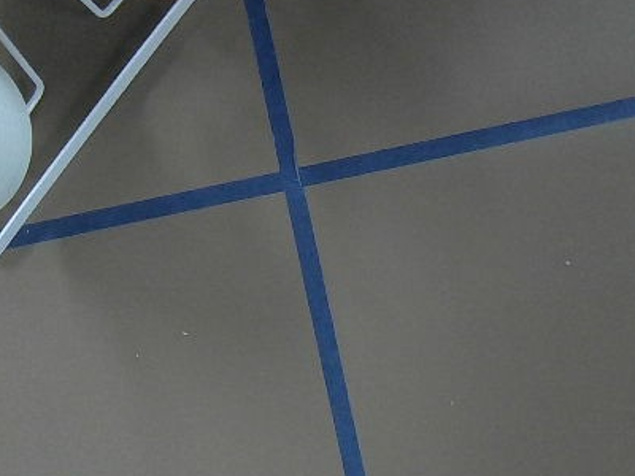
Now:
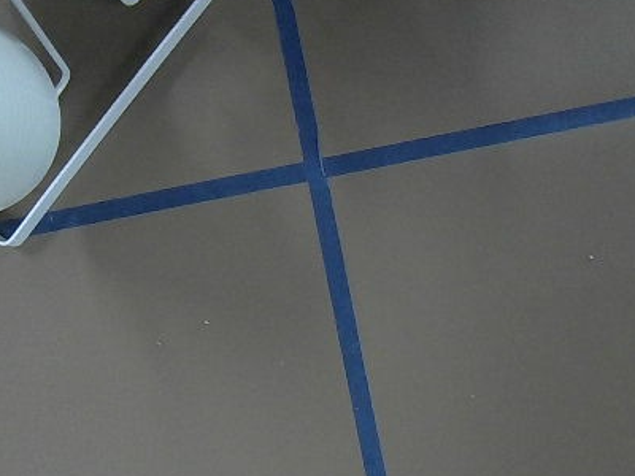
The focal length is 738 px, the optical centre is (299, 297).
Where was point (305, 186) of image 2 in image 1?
[282, 195]
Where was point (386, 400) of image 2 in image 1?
[366, 408]
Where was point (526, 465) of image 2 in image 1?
[506, 471]
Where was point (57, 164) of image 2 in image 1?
[31, 177]
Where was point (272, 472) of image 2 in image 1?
out of view
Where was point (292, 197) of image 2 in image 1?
[269, 207]
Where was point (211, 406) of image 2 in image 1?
[191, 418]
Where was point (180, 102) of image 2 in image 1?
[155, 113]
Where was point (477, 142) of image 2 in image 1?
[452, 149]
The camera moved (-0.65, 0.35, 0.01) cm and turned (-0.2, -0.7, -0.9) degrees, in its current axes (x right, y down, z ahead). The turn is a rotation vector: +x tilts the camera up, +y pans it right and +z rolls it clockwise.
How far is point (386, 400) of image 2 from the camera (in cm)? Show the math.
Same point in image 1: (366, 408)
Lens distortion: small
Without the rotation = (366, 408) rotated by (0.2, 0.7, 0.9) degrees = (373, 407)
Disparity in x = 373 - 386 = -13 px
Pixels from centre = 373 - 299 = 74 px
Depth = (focal length × move right - pixels from centre × move ahead) / disparity = (738 × (-0.65) - 74 × 0.01) / (-13) = (-479.7 - 0.74) / (-13) = -480.44 / (-13) = 37.0 cm
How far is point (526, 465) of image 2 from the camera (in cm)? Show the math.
Same point in image 1: (506, 471)
Lens distortion: small
Without the rotation = (506, 471) rotated by (0.2, 0.7, 0.9) degrees = (513, 472)
Disparity in x = 513 - 526 = -13 px
Pixels from centre = 513 - 299 = 214 px
Depth = (focal length × move right - pixels from centre × move ahead) / disparity = (738 × (-0.65) - 214 × 0.01) / (-13) = (-479.7 - 2.14) / (-13) = -481.84 / (-13) = 37.1 cm
